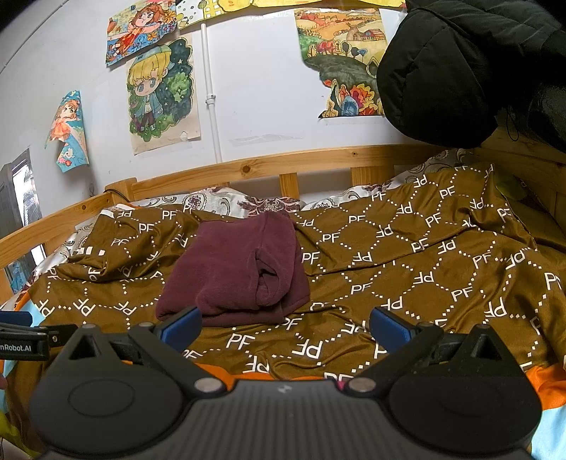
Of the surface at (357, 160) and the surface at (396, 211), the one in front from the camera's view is the surface at (396, 211).
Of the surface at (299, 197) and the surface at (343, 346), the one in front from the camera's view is the surface at (343, 346).
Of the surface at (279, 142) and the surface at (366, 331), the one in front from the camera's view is the surface at (366, 331).
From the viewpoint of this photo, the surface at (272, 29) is 23 inches away.
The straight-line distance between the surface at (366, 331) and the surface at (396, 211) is 11 inches.
